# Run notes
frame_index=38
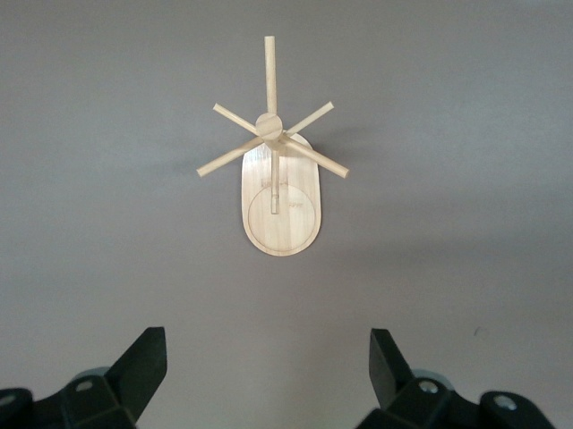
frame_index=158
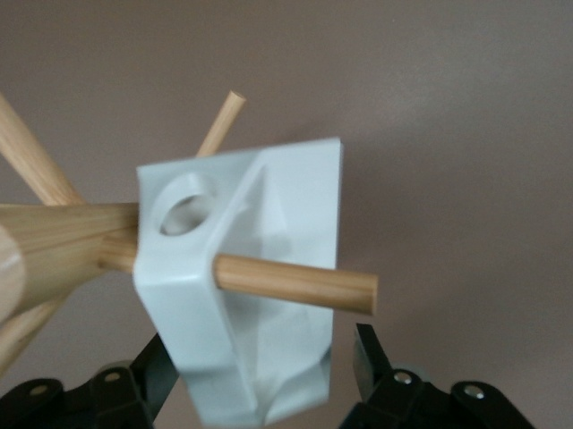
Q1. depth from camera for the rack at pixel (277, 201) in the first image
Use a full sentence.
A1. The distance from the camera to the rack at pixel (277, 201) in the first image comes out to 45.4 cm.

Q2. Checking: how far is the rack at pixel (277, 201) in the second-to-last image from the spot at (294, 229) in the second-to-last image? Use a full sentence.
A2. The rack at pixel (277, 201) in the second-to-last image and the spot at (294, 229) in the second-to-last image sit about 16.8 cm from each other.

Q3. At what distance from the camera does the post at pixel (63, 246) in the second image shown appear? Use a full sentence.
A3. The post at pixel (63, 246) in the second image shown appears at a camera distance of 8.2 cm.

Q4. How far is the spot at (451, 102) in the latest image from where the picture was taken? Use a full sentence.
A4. The spot at (451, 102) in the latest image sits 37.2 cm from the camera.

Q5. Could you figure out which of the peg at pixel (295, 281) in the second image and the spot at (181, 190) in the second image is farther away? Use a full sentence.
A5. In terms of distance to the camera, between the peg at pixel (295, 281) in the second image and the spot at (181, 190) in the second image the larger belongs to the spot at (181, 190) in the second image.

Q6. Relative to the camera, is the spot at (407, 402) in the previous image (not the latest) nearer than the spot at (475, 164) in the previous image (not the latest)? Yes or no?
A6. yes

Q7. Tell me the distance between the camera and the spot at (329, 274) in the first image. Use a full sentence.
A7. The distance from the camera to the spot at (329, 274) in the first image comes out to 63.4 cm.

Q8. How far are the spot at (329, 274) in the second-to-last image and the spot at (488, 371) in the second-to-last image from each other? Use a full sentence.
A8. Going straight from the spot at (329, 274) in the second-to-last image to the spot at (488, 371) in the second-to-last image covers 36.3 cm.

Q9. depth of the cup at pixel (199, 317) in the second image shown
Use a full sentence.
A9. The cup at pixel (199, 317) in the second image shown has a depth from the camera of 9.8 cm.

